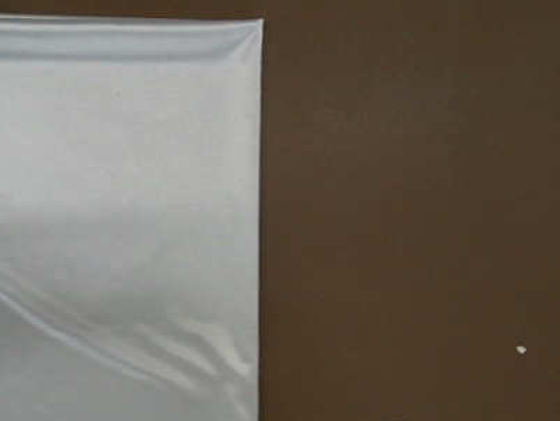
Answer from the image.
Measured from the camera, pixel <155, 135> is 44.9cm away.
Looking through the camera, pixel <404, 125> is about 45.4cm away.
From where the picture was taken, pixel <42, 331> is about 46.3cm away.
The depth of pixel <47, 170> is 45.1cm.
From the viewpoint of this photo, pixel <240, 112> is 44.7cm away.
